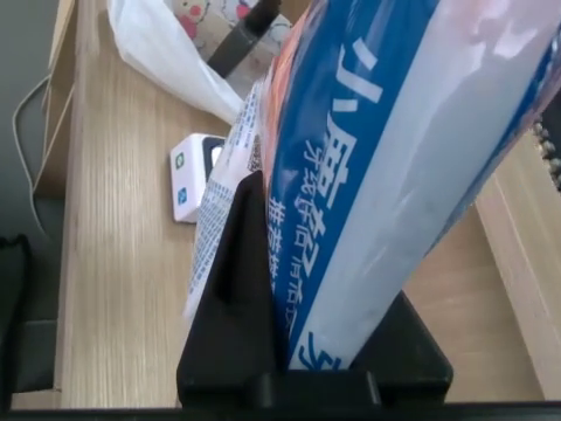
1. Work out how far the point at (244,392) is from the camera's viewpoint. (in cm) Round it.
6
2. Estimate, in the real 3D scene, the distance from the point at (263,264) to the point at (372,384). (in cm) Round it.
3
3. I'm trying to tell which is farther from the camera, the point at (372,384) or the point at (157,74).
point at (157,74)
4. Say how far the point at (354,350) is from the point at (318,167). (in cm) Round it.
3
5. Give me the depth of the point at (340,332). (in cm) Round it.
7
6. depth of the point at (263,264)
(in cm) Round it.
8
